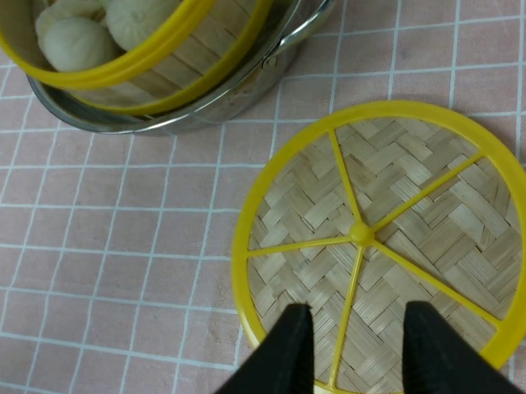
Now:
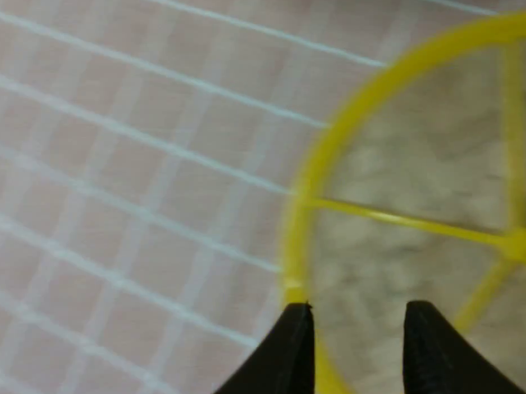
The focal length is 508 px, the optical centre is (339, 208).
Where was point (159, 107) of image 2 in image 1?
[136, 232]
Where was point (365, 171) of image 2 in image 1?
[272, 226]
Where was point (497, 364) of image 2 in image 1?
[374, 312]
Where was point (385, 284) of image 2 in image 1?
[300, 288]
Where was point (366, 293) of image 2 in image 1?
[290, 298]
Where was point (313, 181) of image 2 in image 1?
[243, 243]
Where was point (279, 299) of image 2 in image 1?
[242, 328]
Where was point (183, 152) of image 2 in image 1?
[158, 255]
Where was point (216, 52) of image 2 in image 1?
[167, 186]
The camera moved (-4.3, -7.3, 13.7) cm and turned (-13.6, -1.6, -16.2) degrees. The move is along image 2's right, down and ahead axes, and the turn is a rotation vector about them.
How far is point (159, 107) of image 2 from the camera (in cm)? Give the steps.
Match in image 1: (136, 232)
Lens distortion: small
Corrected for the turn = (136, 232) rotated by (13.6, 1.6, 16.2) degrees = (165, 55)
Parallax in y = 55 - 107 = -52 px
Pixels from centre = 55 - 208 = -153 px
Depth = (focal length * move down - pixels from centre * move ahead) / parallax = (508 * (-7.3) - (-153) * 13.7) / (-52) = (-3708.4 - (-2096.1)) / (-52) = -1612.3 / (-52) = 31.0 cm
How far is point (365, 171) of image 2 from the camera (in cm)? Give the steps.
Match in image 1: (272, 226)
Lens distortion: small
Corrected for the turn = (272, 226) rotated by (13.6, 1.6, 16.2) degrees = (300, 88)
Parallax in y = 88 - 171 = -83 px
Pixels from centre = 88 - 208 = -120 px
Depth = (focal length * move down - pixels from centre * move ahead) / parallax = (508 * (-7.3) - (-120) * 13.7) / (-83) = (-3708.4 - (-1644)) / (-83) = -2064.4 / (-83) = 24.9 cm
